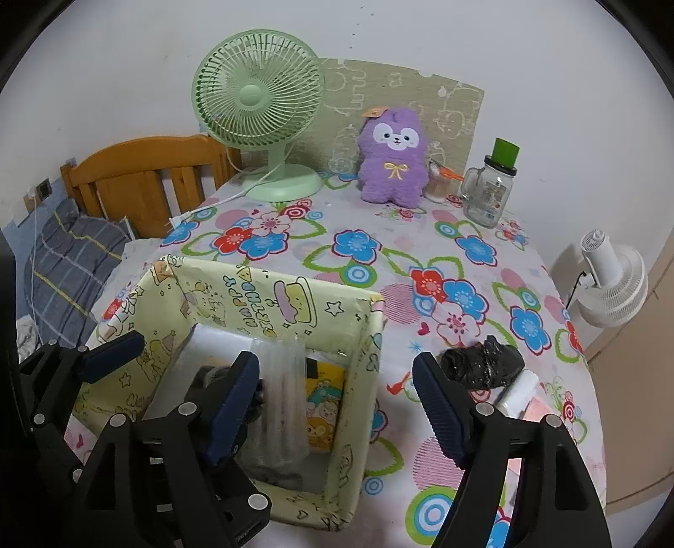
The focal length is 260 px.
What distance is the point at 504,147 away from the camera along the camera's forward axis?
0.36 m

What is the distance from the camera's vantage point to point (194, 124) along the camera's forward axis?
510 mm

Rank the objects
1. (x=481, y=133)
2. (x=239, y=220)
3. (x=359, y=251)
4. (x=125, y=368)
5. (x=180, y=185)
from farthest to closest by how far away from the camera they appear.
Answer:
(x=180, y=185), (x=481, y=133), (x=239, y=220), (x=359, y=251), (x=125, y=368)

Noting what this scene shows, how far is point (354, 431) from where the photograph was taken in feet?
0.40

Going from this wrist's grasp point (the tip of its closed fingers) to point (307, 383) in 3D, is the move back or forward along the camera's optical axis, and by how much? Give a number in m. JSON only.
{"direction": "forward", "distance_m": 0.066}

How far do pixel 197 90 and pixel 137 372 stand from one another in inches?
16.10

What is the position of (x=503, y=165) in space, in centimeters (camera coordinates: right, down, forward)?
(32.3, -23.6, 37.8)

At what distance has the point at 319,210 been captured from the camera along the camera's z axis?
45.1cm

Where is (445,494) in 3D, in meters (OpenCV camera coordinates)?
(0.095, 0.177, 0.156)

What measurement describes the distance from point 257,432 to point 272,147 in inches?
16.44

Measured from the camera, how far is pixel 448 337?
27.5 centimetres

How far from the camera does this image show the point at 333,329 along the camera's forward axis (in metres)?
0.21

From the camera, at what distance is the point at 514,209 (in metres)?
0.56

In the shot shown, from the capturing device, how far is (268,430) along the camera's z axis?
6.47 inches

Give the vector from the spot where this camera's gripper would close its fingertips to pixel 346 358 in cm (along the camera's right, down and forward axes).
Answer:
(0.9, 2.5, 9.4)

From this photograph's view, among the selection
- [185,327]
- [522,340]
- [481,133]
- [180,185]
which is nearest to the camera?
[185,327]

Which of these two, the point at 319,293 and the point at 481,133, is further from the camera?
the point at 481,133

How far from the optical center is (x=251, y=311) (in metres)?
0.21

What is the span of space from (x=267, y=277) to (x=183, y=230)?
12.27 inches

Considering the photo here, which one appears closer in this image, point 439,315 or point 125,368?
point 125,368

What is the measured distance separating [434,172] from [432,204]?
69 millimetres

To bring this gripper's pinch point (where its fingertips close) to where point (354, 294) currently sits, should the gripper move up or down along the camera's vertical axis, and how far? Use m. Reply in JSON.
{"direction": "up", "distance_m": 0.033}

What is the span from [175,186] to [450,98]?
0.77 meters

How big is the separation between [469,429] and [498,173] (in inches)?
19.72

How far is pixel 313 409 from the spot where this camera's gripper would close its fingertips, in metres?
0.08

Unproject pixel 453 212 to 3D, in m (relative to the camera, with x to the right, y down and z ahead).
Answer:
(0.253, -0.163, 0.495)

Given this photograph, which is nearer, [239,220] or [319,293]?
[319,293]
